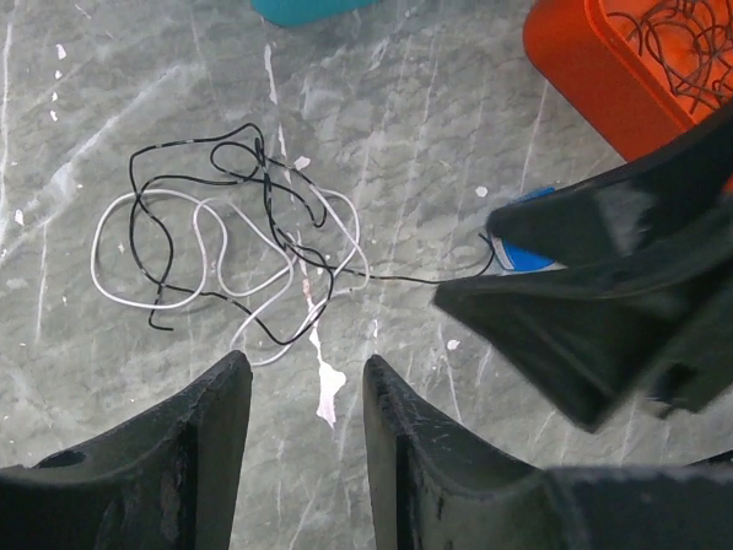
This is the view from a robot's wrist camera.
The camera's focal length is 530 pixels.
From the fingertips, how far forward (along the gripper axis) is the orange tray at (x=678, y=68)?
258 millimetres ahead.

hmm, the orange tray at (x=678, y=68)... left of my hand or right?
The orange tray at (x=678, y=68)? right.

